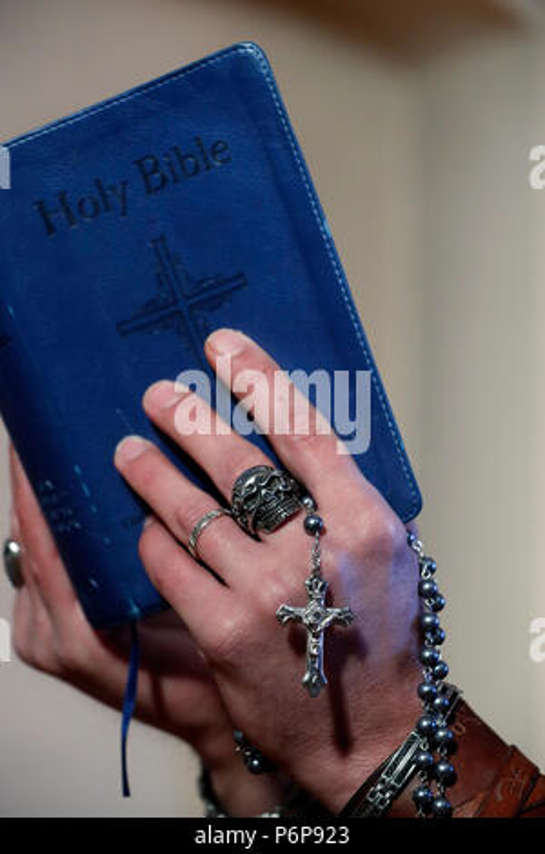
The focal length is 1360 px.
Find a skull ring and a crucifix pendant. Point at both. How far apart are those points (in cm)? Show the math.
Skull ring: pixel (264, 498), depth ≈ 51.0 cm
Crucifix pendant: pixel (315, 629), depth ≈ 49.3 cm
Offset in the image plane ≈ 5.0 cm
Depth offset = 51.0 - 49.3 = 1.7 cm
Distance = √(offset in the image plane² + depth offset²) = √(5.0² + 1.7²) = 5.3 cm
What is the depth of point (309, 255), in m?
0.547
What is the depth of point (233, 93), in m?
0.540
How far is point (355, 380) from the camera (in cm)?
54.5
